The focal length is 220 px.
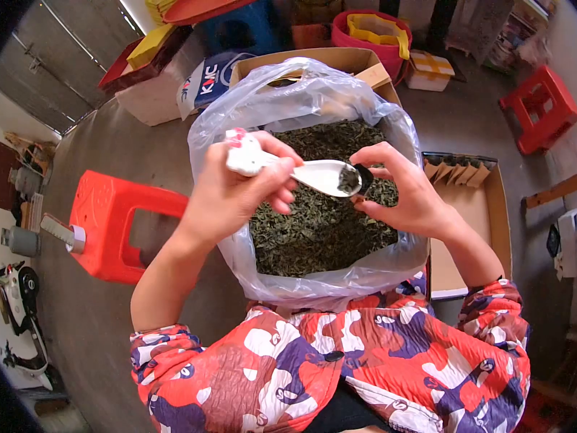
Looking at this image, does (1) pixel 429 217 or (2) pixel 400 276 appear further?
(2) pixel 400 276

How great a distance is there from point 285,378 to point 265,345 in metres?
0.049

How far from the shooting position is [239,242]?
295 millimetres

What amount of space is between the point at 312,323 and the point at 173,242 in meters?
0.206

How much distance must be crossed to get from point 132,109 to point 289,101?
1.587 m

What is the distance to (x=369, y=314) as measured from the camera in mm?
260

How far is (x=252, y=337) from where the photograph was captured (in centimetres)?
21.1

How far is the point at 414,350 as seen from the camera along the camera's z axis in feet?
0.629

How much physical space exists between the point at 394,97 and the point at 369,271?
0.971 feet

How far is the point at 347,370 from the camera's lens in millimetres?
177

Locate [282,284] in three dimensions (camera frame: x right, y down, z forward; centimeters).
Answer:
(-0.9, 8.9, 28.3)

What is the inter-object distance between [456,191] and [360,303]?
0.521 metres

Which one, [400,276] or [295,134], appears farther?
[295,134]

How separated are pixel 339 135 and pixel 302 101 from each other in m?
0.112

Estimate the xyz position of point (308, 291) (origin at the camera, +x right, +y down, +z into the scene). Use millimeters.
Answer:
(26, 100, 281)

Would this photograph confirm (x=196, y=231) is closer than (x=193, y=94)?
Yes

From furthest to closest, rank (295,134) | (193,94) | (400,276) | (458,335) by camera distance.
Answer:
(193,94)
(295,134)
(400,276)
(458,335)

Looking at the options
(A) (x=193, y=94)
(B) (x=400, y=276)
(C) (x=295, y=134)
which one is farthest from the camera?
(A) (x=193, y=94)

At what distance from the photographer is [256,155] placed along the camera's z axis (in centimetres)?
17.3

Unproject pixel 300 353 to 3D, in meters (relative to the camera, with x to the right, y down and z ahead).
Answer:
(0.010, 0.138, 0.193)

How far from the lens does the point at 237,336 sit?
0.676 ft

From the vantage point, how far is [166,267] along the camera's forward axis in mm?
193

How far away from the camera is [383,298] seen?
1.051 feet
